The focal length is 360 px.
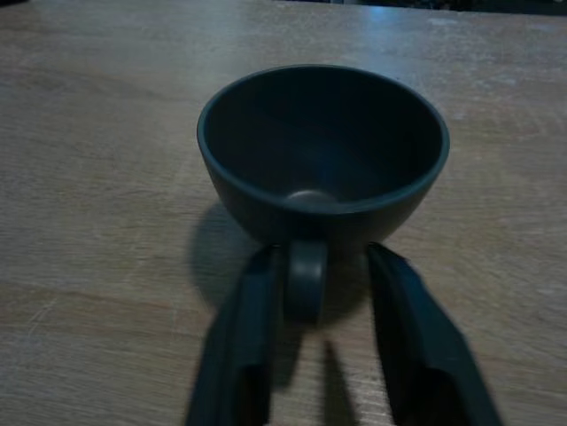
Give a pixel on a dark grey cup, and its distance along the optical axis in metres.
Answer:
(323, 152), 0.178 metres

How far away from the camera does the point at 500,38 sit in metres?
0.381

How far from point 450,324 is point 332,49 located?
34.0 centimetres

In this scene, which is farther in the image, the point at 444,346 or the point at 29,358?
the point at 29,358

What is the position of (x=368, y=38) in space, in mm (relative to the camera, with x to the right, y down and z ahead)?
(91, -179, 384)

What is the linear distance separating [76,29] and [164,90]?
19.4 centimetres

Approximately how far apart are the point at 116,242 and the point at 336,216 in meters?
0.127

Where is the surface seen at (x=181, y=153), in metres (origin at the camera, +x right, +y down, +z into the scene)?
(-0.066, -0.034, 0.232)

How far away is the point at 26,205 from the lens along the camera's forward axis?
0.200 metres

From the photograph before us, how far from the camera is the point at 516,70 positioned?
325 mm

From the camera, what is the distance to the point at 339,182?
0.587 ft

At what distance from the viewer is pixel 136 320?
149mm

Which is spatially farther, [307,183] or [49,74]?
[49,74]

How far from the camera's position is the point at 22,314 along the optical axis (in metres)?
0.152

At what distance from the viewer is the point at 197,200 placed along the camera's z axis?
20.0 cm

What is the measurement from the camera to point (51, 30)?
1.300 ft

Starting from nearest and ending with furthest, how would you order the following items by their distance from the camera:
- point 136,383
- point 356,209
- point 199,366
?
point 199,366, point 356,209, point 136,383

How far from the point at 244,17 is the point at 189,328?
38.9 centimetres
